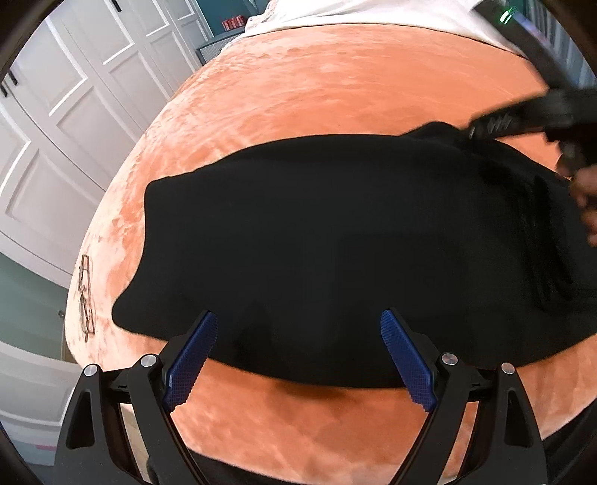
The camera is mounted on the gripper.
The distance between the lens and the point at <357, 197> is 16.8 cm.
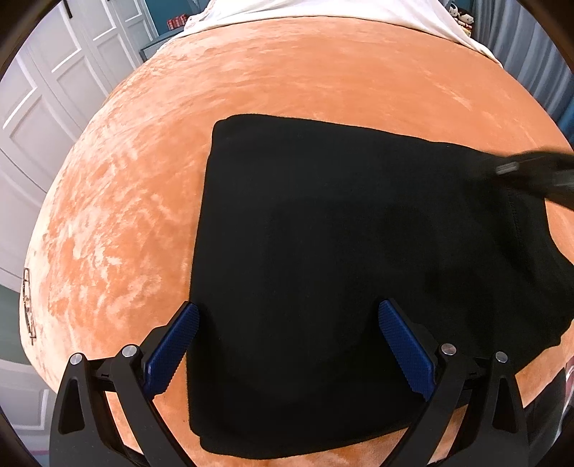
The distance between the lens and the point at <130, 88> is 36.4 cm.
